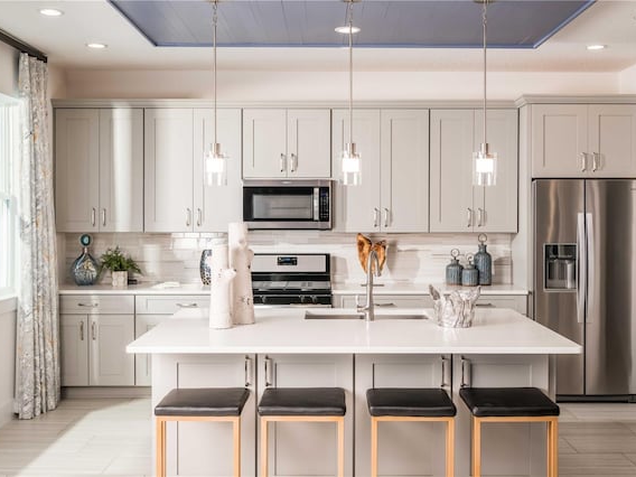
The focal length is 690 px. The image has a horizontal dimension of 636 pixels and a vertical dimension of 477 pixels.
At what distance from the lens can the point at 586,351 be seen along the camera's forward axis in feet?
16.8

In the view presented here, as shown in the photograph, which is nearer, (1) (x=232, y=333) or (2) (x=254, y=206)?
(1) (x=232, y=333)

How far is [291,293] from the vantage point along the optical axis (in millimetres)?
5354

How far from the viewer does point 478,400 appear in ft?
10.1

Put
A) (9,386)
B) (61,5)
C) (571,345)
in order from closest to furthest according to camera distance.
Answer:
(571,345) → (61,5) → (9,386)

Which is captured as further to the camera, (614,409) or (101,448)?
(614,409)

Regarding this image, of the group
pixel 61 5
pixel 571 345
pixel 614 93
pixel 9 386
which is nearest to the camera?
pixel 571 345

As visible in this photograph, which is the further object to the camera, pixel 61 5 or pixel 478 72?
pixel 478 72

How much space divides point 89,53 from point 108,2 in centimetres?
136

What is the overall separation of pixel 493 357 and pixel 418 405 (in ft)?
1.91

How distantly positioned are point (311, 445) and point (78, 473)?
1.33m

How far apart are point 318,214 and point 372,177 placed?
52 centimetres

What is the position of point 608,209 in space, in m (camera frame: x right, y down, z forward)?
(2.15, -0.21, 5.10)

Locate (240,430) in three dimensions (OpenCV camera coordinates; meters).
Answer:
(-0.35, 0.86, 3.09)

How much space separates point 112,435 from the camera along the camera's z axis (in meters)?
4.41

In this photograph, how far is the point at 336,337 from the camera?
326cm

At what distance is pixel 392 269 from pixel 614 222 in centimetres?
174

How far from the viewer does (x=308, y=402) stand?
3.04 meters

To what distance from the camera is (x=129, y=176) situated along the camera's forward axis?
17.9ft

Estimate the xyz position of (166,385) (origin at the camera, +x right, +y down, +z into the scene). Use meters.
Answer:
(-0.74, 0.72, 3.38)

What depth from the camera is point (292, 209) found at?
17.8 ft

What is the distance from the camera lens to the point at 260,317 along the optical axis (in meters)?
3.86

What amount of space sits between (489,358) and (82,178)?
3.57 metres
